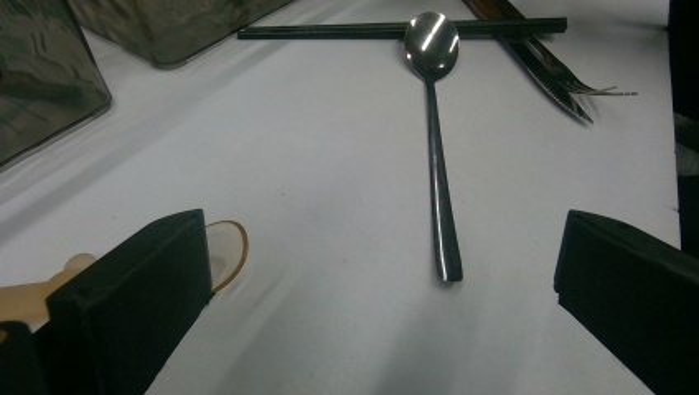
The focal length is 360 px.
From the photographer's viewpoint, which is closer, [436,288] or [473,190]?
[436,288]

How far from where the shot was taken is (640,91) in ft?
0.80

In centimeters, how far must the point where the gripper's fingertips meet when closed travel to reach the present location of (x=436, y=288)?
4.4

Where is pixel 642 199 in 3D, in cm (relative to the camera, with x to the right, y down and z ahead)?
(15.0, 0.1, 18.1)

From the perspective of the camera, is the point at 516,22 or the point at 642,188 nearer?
the point at 642,188

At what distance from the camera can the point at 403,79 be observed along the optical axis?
0.22 meters

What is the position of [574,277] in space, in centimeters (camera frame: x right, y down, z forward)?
(4.9, 1.7, 7.7)

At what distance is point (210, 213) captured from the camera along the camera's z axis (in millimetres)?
145

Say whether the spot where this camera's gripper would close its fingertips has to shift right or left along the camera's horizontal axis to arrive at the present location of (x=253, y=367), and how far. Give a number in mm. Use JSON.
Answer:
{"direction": "left", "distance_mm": 40}

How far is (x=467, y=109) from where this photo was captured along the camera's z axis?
20.9 centimetres

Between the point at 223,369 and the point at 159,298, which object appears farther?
the point at 223,369

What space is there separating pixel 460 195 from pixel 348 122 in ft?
0.22

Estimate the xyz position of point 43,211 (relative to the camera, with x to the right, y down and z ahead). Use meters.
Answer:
(-0.117, 0.005, 0.136)

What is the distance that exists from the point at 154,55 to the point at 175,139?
5.8cm

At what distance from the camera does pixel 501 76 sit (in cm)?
23.6

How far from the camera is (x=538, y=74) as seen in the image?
232 millimetres

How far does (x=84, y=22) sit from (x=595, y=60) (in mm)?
340

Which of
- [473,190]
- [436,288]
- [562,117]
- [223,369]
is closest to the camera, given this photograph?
[223,369]

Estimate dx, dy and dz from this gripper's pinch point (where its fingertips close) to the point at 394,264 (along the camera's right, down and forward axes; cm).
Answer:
(0.8, 1.9, 2.8)

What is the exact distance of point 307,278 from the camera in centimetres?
13.3

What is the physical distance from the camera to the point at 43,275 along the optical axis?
0.399 ft

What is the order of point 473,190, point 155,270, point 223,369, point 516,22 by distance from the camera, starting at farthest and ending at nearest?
point 516,22 → point 473,190 → point 223,369 → point 155,270

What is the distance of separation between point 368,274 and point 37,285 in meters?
0.11

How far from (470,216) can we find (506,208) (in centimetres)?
2.0

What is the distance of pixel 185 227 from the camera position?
7.2cm

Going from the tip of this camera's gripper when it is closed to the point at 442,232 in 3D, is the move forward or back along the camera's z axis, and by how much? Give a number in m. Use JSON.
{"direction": "forward", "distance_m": 0.037}

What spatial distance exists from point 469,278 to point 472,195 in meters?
0.04
